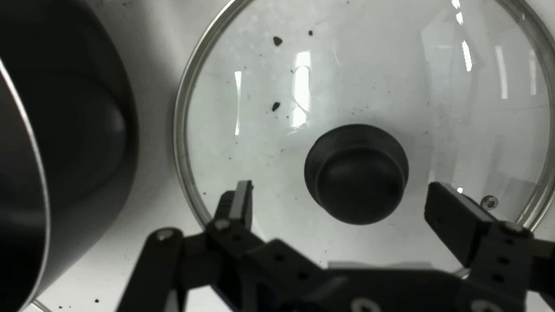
Query: Is the dark knob more than 2.7 cm wide, edge to edge?
Result: yes
Query: Find the depth of the dark knob. Report lengths in cm.
Result: Maybe 18.3 cm.
